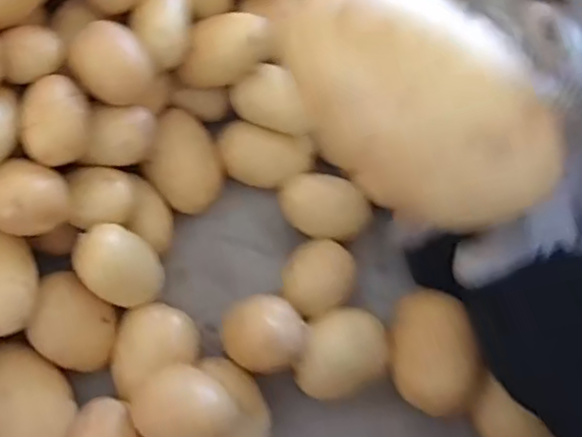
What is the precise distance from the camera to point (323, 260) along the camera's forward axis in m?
0.659

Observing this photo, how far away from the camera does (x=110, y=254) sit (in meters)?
0.577

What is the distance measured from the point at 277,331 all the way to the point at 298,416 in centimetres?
11.4

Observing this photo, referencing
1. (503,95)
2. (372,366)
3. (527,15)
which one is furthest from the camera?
(527,15)

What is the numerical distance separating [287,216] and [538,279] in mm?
261

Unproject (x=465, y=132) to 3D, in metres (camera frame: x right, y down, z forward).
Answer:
(0.066, -0.036, 0.263)

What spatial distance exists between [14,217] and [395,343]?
37.0 centimetres

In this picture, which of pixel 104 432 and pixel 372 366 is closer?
pixel 104 432

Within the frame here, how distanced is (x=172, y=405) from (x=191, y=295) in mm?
159

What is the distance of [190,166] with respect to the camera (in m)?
0.670

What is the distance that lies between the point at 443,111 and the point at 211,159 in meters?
0.451

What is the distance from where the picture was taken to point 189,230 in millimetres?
687

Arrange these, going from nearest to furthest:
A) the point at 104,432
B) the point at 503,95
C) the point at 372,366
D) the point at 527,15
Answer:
the point at 503,95 → the point at 104,432 → the point at 372,366 → the point at 527,15

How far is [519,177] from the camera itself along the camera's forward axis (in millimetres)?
276

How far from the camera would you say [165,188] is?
2.181 ft

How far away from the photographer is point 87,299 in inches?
23.96

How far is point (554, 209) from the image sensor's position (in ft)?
1.097

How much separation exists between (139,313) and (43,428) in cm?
12.9

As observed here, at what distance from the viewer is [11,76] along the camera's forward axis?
52.0 cm

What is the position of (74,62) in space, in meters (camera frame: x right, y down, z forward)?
(-0.203, -0.144, 0.555)

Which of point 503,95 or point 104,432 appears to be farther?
point 104,432

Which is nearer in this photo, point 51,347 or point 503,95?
point 503,95

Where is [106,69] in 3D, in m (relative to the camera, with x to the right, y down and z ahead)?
(-0.173, -0.138, 0.561)
